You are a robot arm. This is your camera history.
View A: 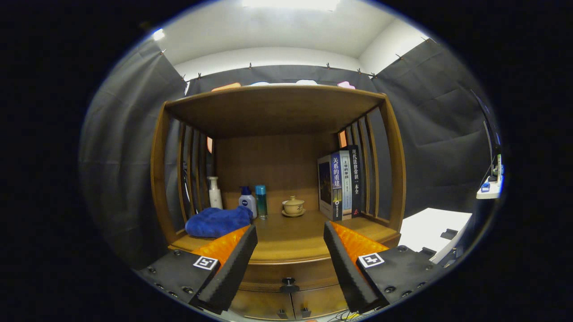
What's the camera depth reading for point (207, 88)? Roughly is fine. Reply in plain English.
That's 100 centimeters.

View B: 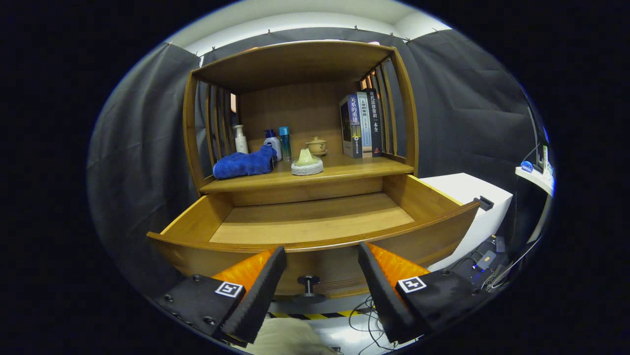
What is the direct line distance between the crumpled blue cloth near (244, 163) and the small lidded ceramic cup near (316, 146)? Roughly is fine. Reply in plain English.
Looks like 29 centimeters.

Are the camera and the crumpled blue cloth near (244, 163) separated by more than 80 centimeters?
nope

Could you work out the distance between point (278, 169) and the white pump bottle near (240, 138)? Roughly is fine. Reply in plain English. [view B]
It's about 26 centimeters.

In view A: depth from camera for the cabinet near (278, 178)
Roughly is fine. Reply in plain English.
That's 57 centimeters.

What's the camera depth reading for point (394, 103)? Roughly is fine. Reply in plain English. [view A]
Point (394, 103) sits about 96 centimeters away.

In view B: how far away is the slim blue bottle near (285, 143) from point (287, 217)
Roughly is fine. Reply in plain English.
approx 33 centimeters

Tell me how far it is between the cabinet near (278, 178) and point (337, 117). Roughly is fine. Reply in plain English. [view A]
Around 35 centimeters.

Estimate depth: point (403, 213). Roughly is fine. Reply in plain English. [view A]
Roughly 23 centimeters.

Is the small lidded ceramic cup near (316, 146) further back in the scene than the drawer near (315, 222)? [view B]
yep

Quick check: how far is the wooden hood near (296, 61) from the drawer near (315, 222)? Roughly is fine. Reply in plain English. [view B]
Estimated: 52 centimeters.

